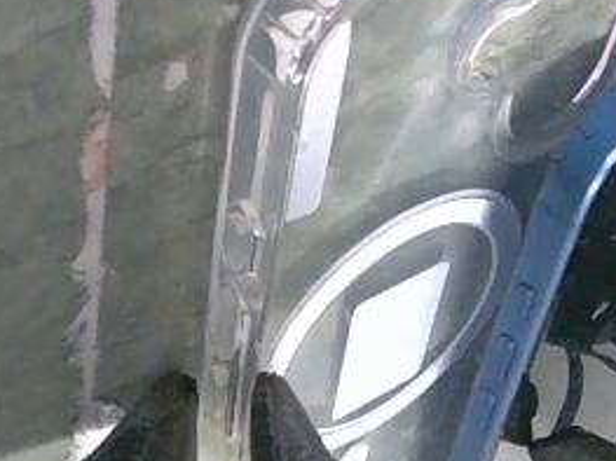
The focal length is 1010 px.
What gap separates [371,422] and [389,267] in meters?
0.04

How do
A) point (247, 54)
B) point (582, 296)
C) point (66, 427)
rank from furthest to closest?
point (582, 296) → point (66, 427) → point (247, 54)

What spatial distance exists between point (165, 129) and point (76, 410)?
4.6cm

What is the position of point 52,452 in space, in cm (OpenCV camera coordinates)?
(-3.7, 3.2, 14.2)

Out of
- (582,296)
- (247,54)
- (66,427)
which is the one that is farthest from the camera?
(582,296)

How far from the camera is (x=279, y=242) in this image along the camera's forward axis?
0.448ft

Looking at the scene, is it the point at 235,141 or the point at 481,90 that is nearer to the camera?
the point at 235,141

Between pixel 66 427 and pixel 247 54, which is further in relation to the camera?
pixel 66 427

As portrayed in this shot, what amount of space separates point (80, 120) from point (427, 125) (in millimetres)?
54

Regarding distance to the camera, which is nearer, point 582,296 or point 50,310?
point 50,310

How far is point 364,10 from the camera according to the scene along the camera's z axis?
121mm

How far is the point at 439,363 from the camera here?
0.19 m

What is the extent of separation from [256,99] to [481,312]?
0.267ft

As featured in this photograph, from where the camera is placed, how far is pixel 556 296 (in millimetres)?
162

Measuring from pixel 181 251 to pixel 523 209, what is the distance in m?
0.07

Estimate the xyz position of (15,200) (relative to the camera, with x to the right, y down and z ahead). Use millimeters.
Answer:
(-32, -3, 109)

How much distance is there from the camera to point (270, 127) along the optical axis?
121mm

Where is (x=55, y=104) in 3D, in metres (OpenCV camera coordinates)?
(-0.026, -0.013, 0.104)

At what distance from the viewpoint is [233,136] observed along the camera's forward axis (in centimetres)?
12.2

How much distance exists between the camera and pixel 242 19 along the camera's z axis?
0.11 metres

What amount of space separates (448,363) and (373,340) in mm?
26

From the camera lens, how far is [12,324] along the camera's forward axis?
121 millimetres

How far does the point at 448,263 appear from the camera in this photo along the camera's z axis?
6.57 inches
